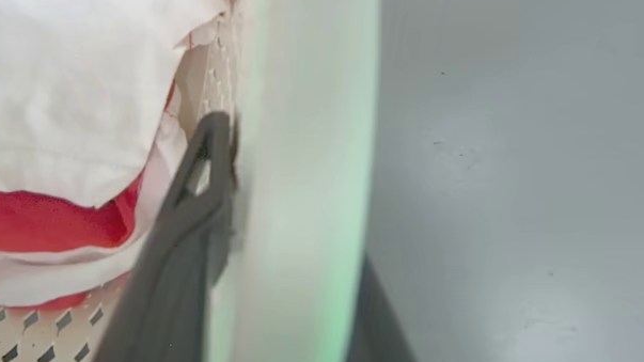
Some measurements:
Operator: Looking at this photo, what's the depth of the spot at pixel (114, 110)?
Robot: 18.1 centimeters.
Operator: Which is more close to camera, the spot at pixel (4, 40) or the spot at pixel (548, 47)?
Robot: The spot at pixel (4, 40).
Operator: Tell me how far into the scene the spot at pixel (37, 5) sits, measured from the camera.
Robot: 15.6 centimeters.
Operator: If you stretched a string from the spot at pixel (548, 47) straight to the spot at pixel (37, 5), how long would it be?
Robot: 20.9 centimeters.
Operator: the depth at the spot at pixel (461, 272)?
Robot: 27.4 centimeters.
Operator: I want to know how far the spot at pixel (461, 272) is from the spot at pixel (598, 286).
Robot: 6.7 centimeters.
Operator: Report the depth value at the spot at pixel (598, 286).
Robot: 28.4 centimeters.
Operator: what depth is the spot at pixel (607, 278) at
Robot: 28.3 centimeters.
